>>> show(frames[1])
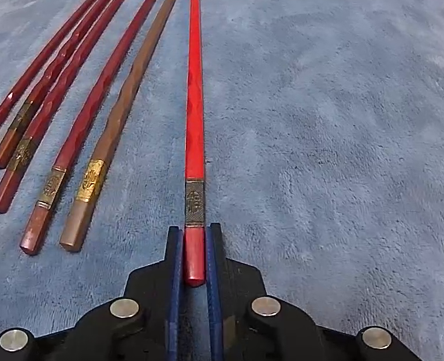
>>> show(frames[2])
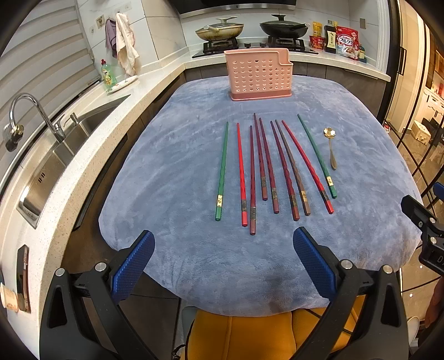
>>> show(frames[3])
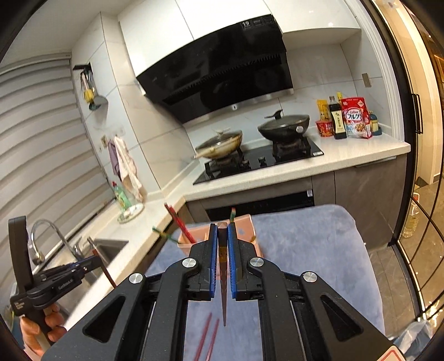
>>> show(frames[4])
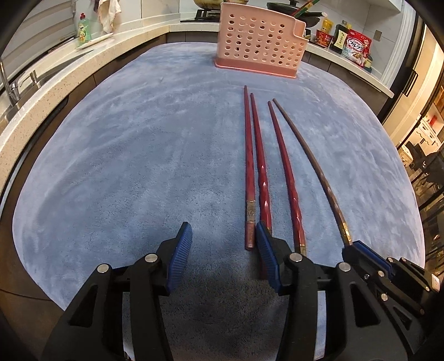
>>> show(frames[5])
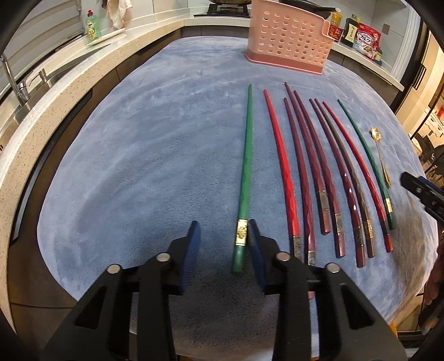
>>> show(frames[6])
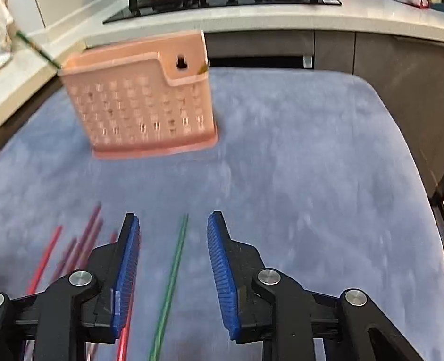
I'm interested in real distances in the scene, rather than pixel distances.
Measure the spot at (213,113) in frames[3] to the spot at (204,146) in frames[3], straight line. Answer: 341 millimeters
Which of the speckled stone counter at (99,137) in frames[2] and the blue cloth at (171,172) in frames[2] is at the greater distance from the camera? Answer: the speckled stone counter
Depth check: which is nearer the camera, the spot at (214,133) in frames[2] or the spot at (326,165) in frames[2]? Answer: the spot at (326,165) in frames[2]
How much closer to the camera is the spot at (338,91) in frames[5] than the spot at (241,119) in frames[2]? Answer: 118 millimeters
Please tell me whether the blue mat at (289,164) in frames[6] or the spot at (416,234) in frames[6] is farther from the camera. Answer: the blue mat at (289,164) in frames[6]
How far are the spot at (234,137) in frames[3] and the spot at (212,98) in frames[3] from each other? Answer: 372 millimeters
